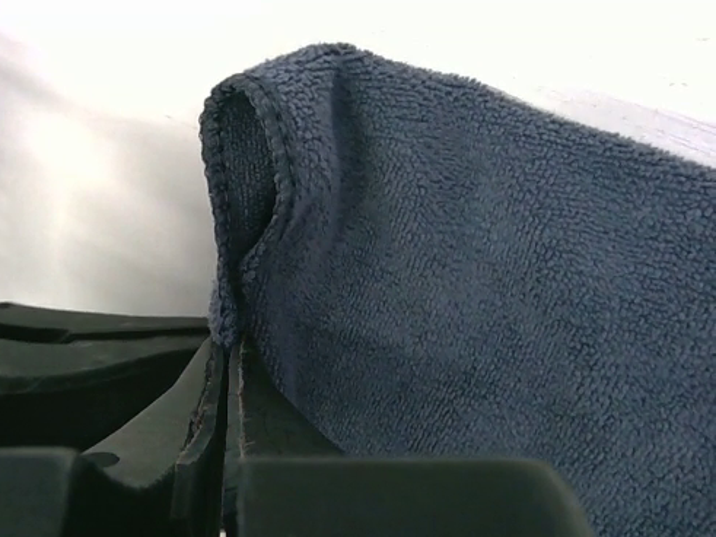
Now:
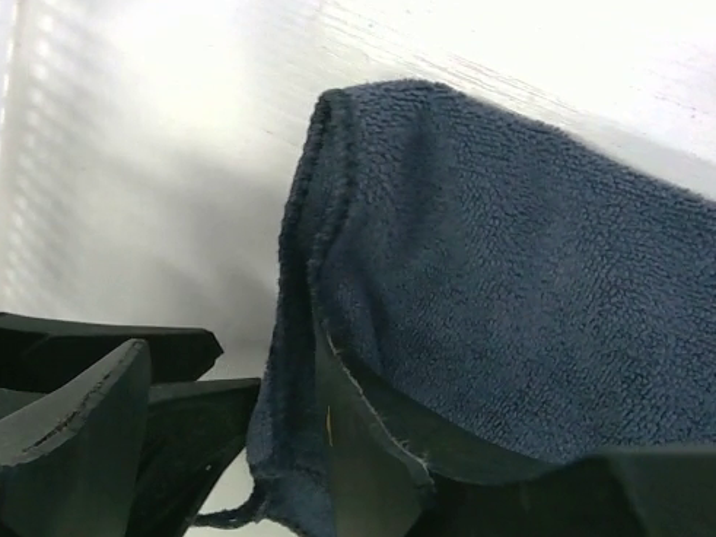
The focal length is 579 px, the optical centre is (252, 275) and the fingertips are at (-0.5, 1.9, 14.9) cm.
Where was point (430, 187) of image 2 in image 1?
[348, 161]
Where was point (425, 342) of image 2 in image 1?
[360, 331]
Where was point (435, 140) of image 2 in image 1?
[347, 109]
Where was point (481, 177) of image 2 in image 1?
[401, 143]
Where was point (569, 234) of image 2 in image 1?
[497, 195]
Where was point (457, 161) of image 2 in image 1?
[373, 129]
